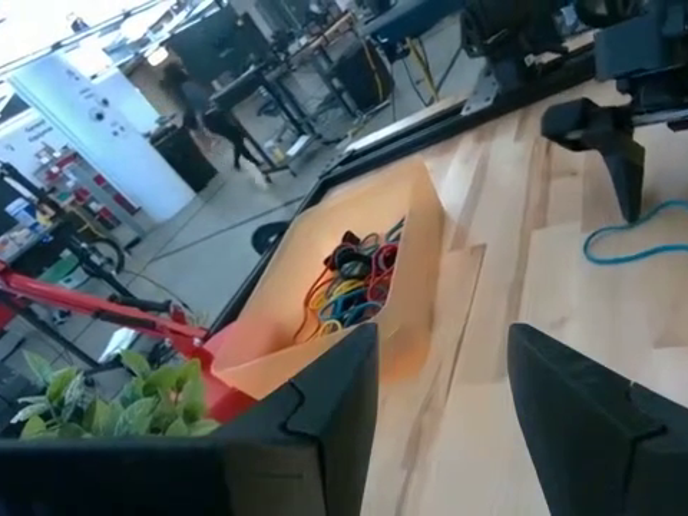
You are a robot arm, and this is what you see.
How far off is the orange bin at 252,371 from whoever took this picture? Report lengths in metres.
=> About 0.374 m.
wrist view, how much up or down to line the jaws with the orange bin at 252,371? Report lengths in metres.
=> 0.155 m down.
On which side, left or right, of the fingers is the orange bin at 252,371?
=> Left.
